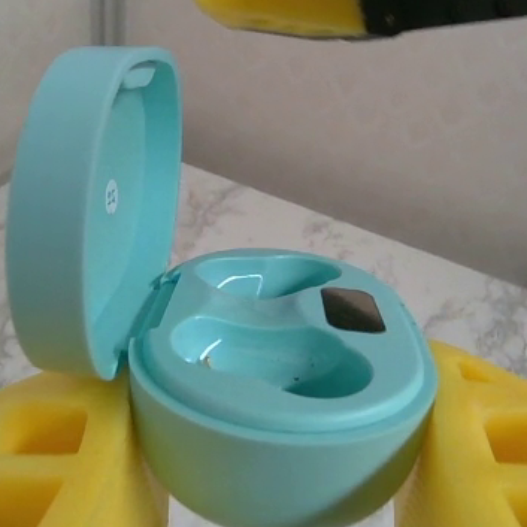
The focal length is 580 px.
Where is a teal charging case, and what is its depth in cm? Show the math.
Position in the image: (273, 424)
Endpoints: (24, 126), (382, 505)
Apparent size = sqrt((382 - 24)^2 + (505 - 126)^2) = 521 px
Physical size ≈ 5.5 cm
Distance from the camera = focal length * physical size / apparent size = 580 * 5.5 / 521 = 6.1 cm
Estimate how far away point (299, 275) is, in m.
0.10
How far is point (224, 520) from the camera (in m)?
0.06
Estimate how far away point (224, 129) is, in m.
0.83
